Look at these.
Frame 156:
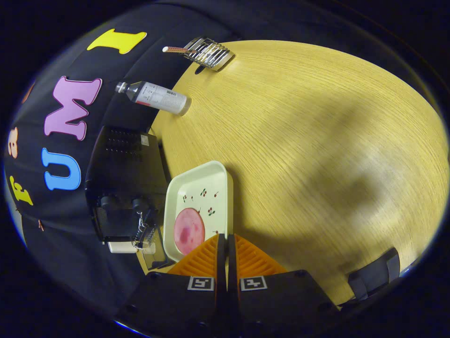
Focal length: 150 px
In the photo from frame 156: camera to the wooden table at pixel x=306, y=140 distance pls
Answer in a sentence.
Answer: The wooden table at pixel x=306, y=140 lies at roughly 0.148 meters from the camera.
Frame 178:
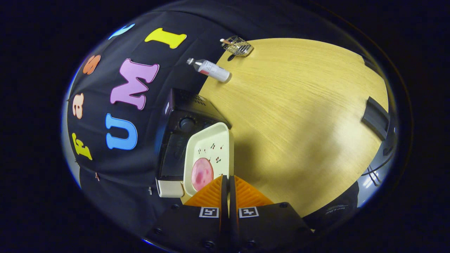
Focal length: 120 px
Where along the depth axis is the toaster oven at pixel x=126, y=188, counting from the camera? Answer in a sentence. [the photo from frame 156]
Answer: The photo places the toaster oven at pixel x=126, y=188 at a depth of 0.237 meters.
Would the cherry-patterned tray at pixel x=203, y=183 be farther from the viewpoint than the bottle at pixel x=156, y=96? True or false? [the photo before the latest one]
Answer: False.
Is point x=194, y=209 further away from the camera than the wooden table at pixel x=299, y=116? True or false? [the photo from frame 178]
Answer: False.
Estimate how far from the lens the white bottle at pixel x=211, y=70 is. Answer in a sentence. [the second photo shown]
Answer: Measured from the camera, the white bottle at pixel x=211, y=70 is 0.371 meters away.
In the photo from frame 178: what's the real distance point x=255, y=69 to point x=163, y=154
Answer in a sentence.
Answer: A straight line from point x=255, y=69 to point x=163, y=154 would be 0.422 meters long.
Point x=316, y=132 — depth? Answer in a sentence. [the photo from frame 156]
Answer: In camera coordinates, point x=316, y=132 has a depth of 0.140 meters.
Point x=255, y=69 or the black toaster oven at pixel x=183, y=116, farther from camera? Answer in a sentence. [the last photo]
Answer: Comparing point x=255, y=69 with the black toaster oven at pixel x=183, y=116, the object at greater depth is point x=255, y=69.
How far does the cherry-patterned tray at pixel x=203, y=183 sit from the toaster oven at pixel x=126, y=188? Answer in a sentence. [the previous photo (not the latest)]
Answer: distance from the toaster oven at pixel x=126, y=188 to the cherry-patterned tray at pixel x=203, y=183 is roughly 0.151 meters
